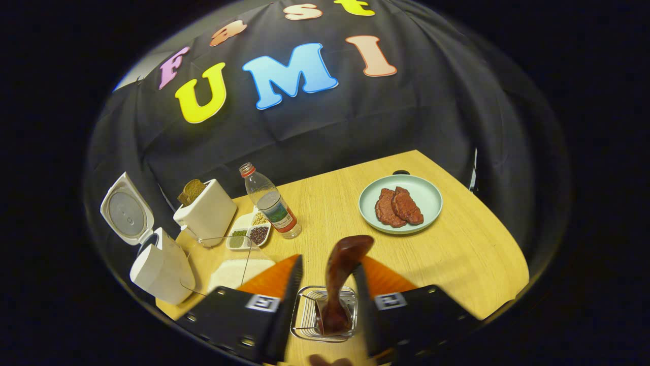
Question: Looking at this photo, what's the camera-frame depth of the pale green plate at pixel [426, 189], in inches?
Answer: 14.5 in

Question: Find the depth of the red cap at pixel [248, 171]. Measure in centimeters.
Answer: 29.5 cm

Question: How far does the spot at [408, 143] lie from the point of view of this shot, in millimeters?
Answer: 656 mm

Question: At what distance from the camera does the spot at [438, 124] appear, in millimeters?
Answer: 587 mm

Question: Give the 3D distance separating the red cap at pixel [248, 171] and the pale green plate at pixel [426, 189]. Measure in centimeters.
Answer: 41.8 cm

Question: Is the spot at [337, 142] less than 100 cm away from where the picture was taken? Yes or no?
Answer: Yes

